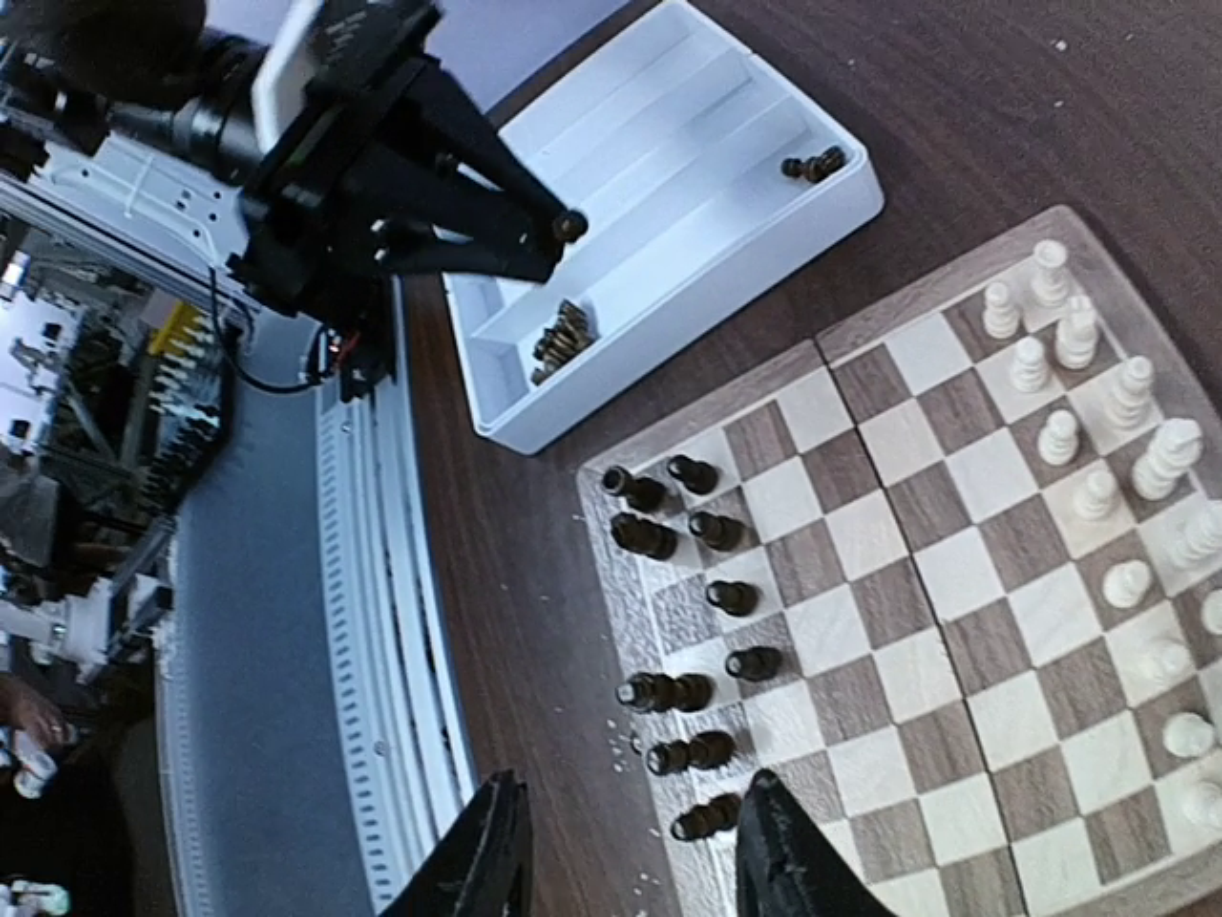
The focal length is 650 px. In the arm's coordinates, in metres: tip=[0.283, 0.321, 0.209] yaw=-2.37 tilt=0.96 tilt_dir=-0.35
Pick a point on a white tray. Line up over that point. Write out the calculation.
White tray: at (663, 138)
Going straight down, the gripper lands at: (862, 743)
Offset right in the image ≈ -0.075 m
Offset up in the image ≈ 0.391 m
Image right, in the arm's axes = (cos(yaw), sin(yaw)) = (cos(-2.37), sin(-2.37)) = (-0.717, -0.697)
Image up, in the arm's axes = (-sin(yaw), cos(yaw)) = (0.697, -0.717)
Move = offset right × image right + offset up × image up = -0.075 × (-0.717, -0.697) + 0.391 × (0.697, -0.717) = (0.326, -0.228) m
Target = tip + move = (0.283, 0.321) + (0.326, -0.228) = (0.609, 0.093) m
Distance to move = √(0.326² + (-0.228)²) = 0.398 m
Lined up before moving (within 0.02 m)? 0.398 ≥ 0.02, so no
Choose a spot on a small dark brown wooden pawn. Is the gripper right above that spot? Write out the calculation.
Small dark brown wooden pawn: at (736, 600)
Going straight down, the gripper lands at: (862, 743)
Offset right in the image ≈ -0.045 m
Offset up in the image ≈ 0.063 m
Image right, in the arm's axes = (cos(yaw), sin(yaw)) = (cos(-2.37), sin(-2.37)) = (-0.717, -0.697)
Image up, in the arm's axes = (-sin(yaw), cos(yaw)) = (0.697, -0.717)
Move = offset right × image right + offset up × image up = -0.045 × (-0.717, -0.697) + 0.063 × (0.697, -0.717) = (0.076, -0.014) m
Target = tip + move = (0.283, 0.321) + (0.076, -0.014) = (0.359, 0.307) m
Distance to move = √(0.076² + (-0.014)²) = 0.077 m
Lined up (within 0.02 m)? 0.077 ≥ 0.02, so no
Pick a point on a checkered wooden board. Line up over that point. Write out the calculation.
Checkered wooden board: at (961, 717)
Going straight down, the gripper lands at: (862, 743)
Offset right in the image ≈ 0.040 m
Offset up in the image ≈ 0.006 m
Image right, in the arm's axes = (cos(yaw), sin(yaw)) = (cos(-2.37), sin(-2.37)) = (-0.717, -0.697)
Image up, in the arm's axes = (-sin(yaw), cos(yaw)) = (0.697, -0.717)
Move = offset right × image right + offset up × image up = 0.040 × (-0.717, -0.697) + 0.006 × (0.697, -0.717) = (-0.024, -0.032) m
Target = tip + move = (0.283, 0.321) + (-0.024, -0.032) = (0.259, 0.289) m
Distance to move = √((-0.024)² + (-0.032)²) = 0.040 m
Lined up before moving (within 0.02 m)? 0.040 ≥ 0.02, so no
